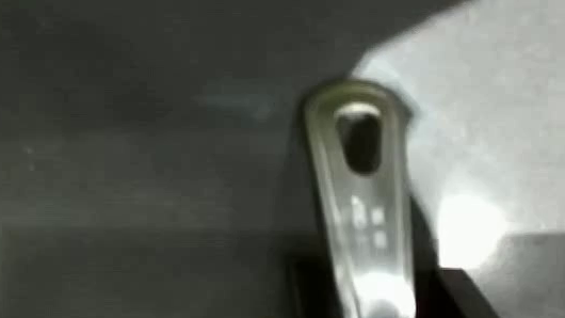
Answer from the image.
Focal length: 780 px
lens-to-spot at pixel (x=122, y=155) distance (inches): 6
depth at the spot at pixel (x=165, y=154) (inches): 6
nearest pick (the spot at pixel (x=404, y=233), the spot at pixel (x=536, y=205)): spot at pixel (x=404, y=233)
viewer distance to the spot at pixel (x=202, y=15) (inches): 6
